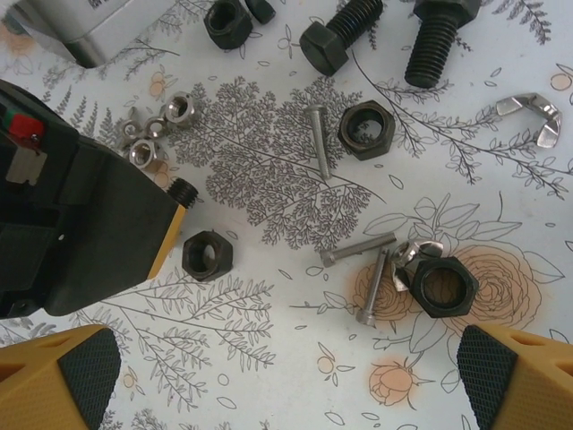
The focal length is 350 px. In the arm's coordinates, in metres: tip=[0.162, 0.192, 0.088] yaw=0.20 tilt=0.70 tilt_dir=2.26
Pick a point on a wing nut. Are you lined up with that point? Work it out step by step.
Wing nut: pixel (543, 106)
Going straight down, the gripper lands at: (350, 309)
Offset right in the picture ≈ 0.082 m
Offset up in the picture ≈ 0.081 m
Picture right, in the arm's axes = (cos(yaw), sin(yaw)) = (cos(0.20), sin(0.20)) = (0.980, 0.199)
Picture up, in the arm's axes = (-sin(yaw), cos(yaw)) = (-0.199, 0.980)
Move = offset right * picture right + offset up * picture up = 0.082 * (0.980, 0.199) + 0.081 * (-0.199, 0.980) = (0.064, 0.096) m
Goal = tip + move = (0.162, 0.192) + (0.064, 0.096) = (0.226, 0.288) m
Distance to move = sqrt(0.064^2 + 0.096^2) = 0.115 m
Lined up (within 0.02 m)? 0.115 >= 0.02, so no
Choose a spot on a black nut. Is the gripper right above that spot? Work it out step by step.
Black nut: pixel (207, 255)
Going straight down, the gripper lands at: (350, 309)
Offset right in the picture ≈ -0.076 m
Offset up in the picture ≈ 0.026 m
Picture right, in the arm's axes = (cos(yaw), sin(yaw)) = (cos(0.20), sin(0.20)) = (0.980, 0.199)
Picture up, in the arm's axes = (-sin(yaw), cos(yaw)) = (-0.199, 0.980)
Move = offset right * picture right + offset up * picture up = -0.076 * (0.980, 0.199) + 0.026 * (-0.199, 0.980) = (-0.080, 0.010) m
Goal = tip + move = (0.162, 0.192) + (-0.080, 0.010) = (0.082, 0.202) m
Distance to move = sqrt((-0.080)^2 + 0.010^2) = 0.081 m
Lined up (within 0.02 m)? 0.081 >= 0.02, so no
